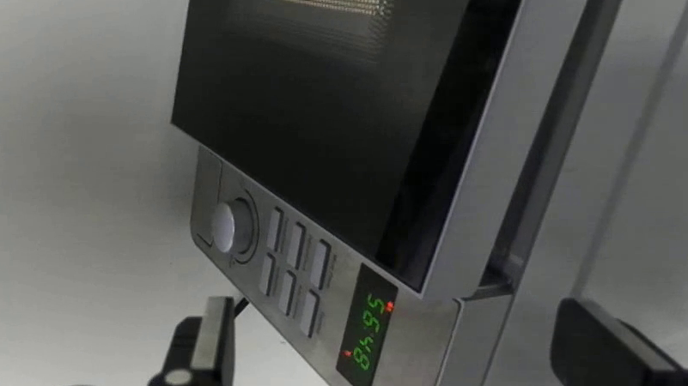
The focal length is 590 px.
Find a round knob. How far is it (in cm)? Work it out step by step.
Position in the image: (233, 218)
Edge pixels: (233, 200), (233, 253)
Size in pixels = 253 - 200 = 53 px
Actual size: about 3.1 cm
Distance from the camera = focal length * actual size / size in pixels = 590 * 3.1 / 53 = 34.5 cm
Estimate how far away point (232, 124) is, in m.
0.308
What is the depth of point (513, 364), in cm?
23.9
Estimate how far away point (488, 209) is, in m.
0.194
